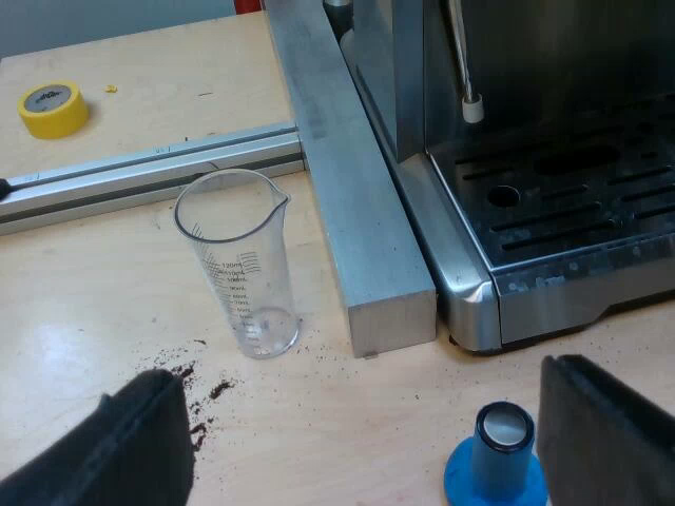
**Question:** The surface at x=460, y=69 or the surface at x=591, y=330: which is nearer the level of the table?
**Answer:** surface at x=591, y=330

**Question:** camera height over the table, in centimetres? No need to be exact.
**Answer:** 33

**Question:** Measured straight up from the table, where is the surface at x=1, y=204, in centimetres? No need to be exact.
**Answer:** 3

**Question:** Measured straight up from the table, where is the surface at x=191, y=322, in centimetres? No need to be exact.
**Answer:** 0

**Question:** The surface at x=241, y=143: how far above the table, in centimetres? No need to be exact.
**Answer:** 3

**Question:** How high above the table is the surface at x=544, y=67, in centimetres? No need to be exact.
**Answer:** 10

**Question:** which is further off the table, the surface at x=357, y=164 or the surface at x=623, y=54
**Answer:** surface at x=623, y=54

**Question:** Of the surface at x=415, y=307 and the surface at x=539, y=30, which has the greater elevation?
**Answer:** surface at x=539, y=30

